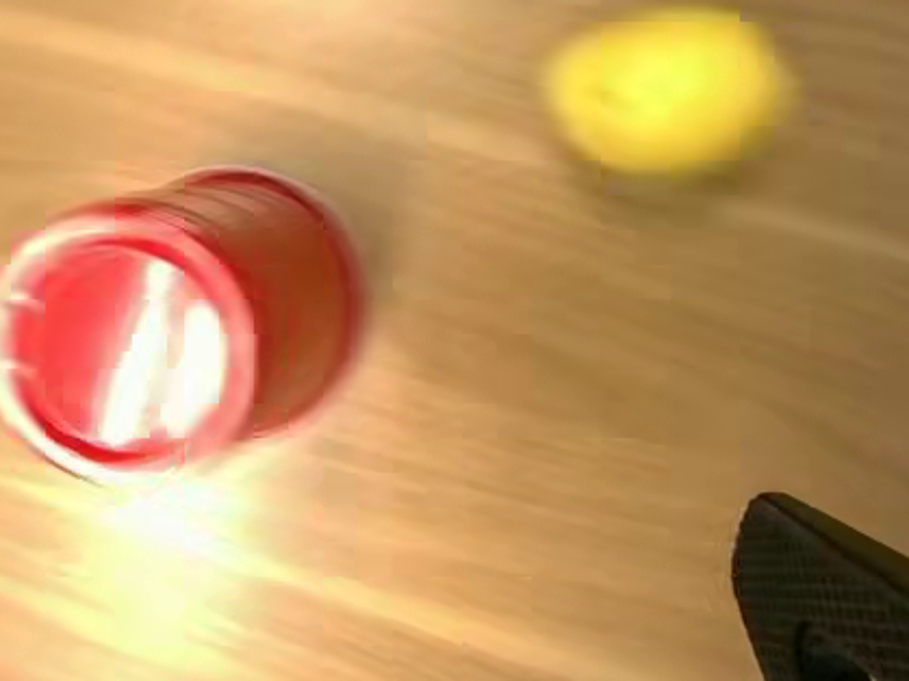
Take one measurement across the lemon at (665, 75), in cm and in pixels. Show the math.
Real size ≈ 4.8 cm
Edge pixels: (653, 14), (685, 172)
Apparent size = √((685 - 653)² + (172 - 14)²) = 161 px
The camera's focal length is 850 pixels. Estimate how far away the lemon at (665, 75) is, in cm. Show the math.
Depth = focal length · real size / apparent size = 850 · 4.8 / 161 = 25.3 cm
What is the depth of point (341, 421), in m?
0.295
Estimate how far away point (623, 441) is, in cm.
28.4
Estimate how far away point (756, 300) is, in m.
0.277
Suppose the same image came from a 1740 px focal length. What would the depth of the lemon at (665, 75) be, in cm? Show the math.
Depth = focal length · real size / apparent size = 1740 · 4.8 / 161 = 51.9 cm
